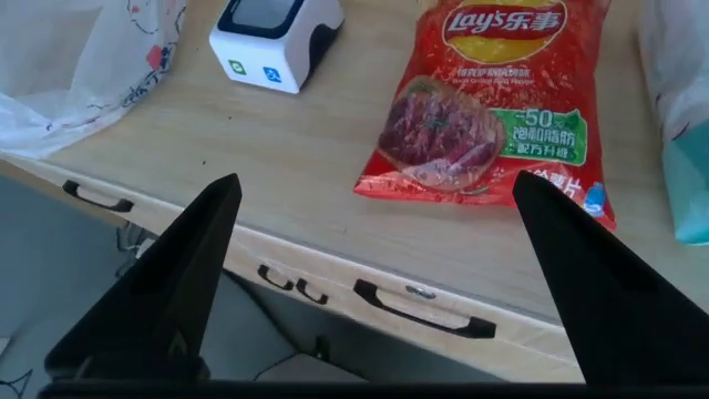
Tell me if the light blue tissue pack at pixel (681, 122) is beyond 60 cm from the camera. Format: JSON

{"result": false}

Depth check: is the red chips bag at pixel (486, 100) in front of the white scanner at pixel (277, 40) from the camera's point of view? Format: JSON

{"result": true}

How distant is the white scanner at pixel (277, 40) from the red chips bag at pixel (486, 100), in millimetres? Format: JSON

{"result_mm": 198}

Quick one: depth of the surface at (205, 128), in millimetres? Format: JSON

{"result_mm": 391}

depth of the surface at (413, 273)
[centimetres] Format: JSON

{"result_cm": 28.5}

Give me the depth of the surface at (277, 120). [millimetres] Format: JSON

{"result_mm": 372}

